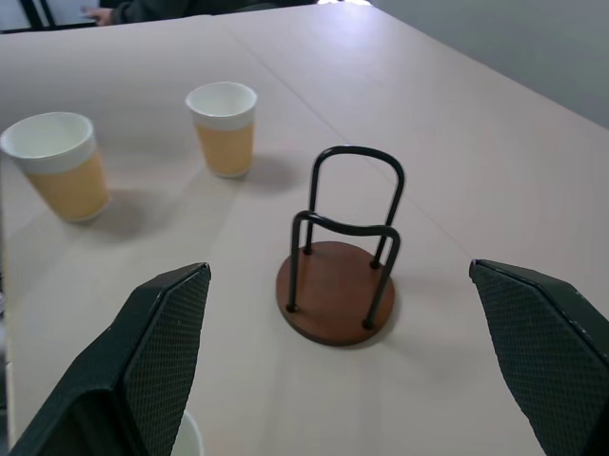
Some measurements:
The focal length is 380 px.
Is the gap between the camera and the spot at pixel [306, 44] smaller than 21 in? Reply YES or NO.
NO.
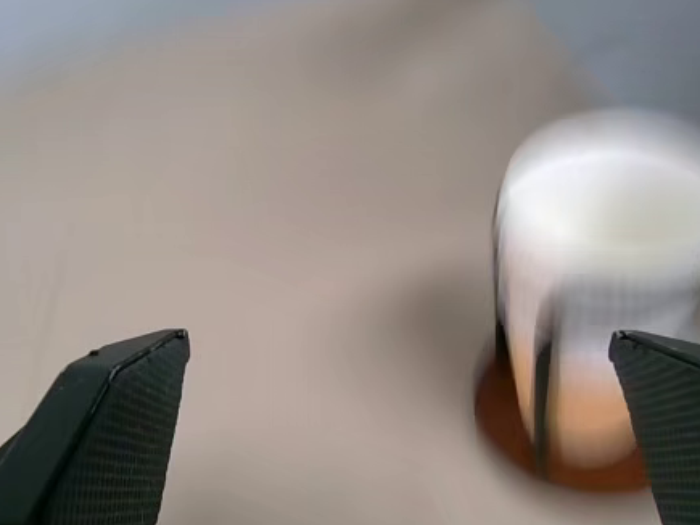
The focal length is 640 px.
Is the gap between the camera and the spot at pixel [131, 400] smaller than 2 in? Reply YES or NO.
NO.
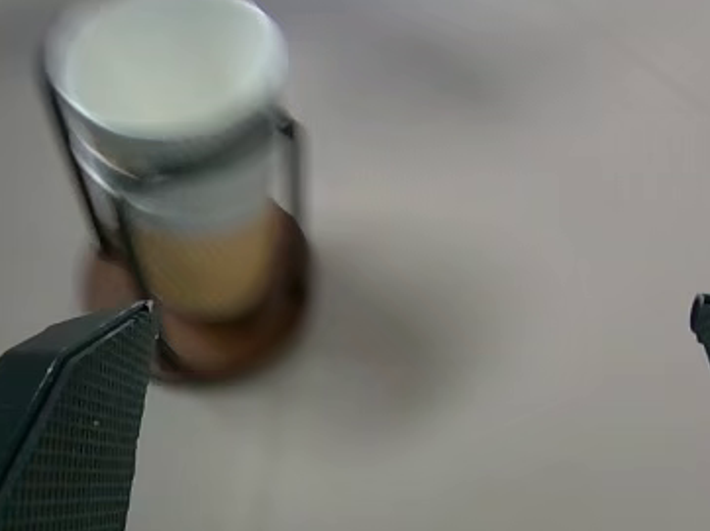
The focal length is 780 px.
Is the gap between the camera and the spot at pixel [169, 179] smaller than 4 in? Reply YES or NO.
NO.
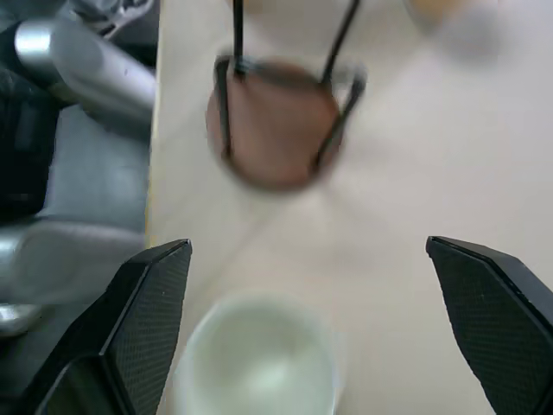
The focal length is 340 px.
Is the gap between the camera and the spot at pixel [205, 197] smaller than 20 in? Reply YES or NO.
YES.
